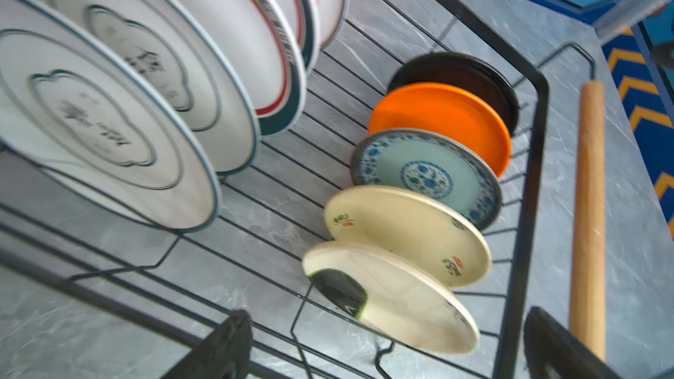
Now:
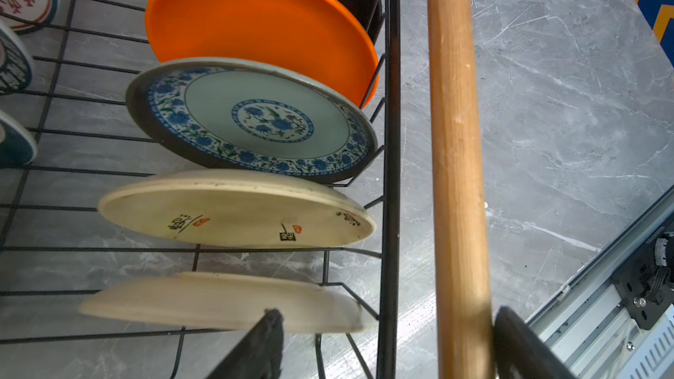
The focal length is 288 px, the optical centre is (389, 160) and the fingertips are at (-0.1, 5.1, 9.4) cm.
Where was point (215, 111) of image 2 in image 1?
[395, 161]
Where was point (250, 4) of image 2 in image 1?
[448, 111]
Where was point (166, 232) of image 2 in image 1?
[330, 221]
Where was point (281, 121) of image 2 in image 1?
[432, 181]
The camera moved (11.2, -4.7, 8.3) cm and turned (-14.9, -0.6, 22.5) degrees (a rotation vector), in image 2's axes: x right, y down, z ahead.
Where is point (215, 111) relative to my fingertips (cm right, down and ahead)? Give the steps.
Same point in image 1: (395, 161)
Lens distortion: small
Without the rotation = (395, 161) rotated by (14.9, 0.6, -22.5) degrees = (383, 83)
Shift in x = 383 − 215 = 168 px
Pixels from centre = 383 − 389 = -6 px
Depth = (focal length × move right − pixels from centre × move ahead) / shift = (288 × 11.2 − (-6) × 8.3) / 168 = (3225.6 − (-49.8)) / 168 = 3275.4 / 168 = 19.5 cm
Right of the camera ≈ -11.7 cm
Down from the camera ≈ -3.1 cm
Offset = (right, down, depth) − fingertips = (-11.7, -3.1, 19.5) − (-0.1, 5.1, 9.4) = (-11.6, -8.2, 10.1) cm
Between the fingers? no
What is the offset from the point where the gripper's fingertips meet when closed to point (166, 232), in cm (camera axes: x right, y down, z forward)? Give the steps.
Same point in image 1: (330, 221)
Lens distortion: small
Without the rotation = (330, 221) rotated by (14.9, 0.6, -22.5) degrees = (347, 164)
Shift in x = 347 − 166 = 181 px
Pixels from centre = 347 − 389 = -42 px
Depth = (focal length × move right − pixels from centre × move ahead) / shift = (288 × 11.2 − (-42) × 8.3) / 181 = (3225.6 − (-348.6)) / 181 = 3574.2 / 181 = 19.7 cm
Right of the camera ≈ -15.2 cm
Down from the camera ≈ 4.6 cm
Offset = (right, down, depth) − fingertips = (-15.2, 4.6, 19.7) − (-0.1, 5.1, 9.4) = (-15.1, -0.5, 10.3) cm
Between the fingers? no
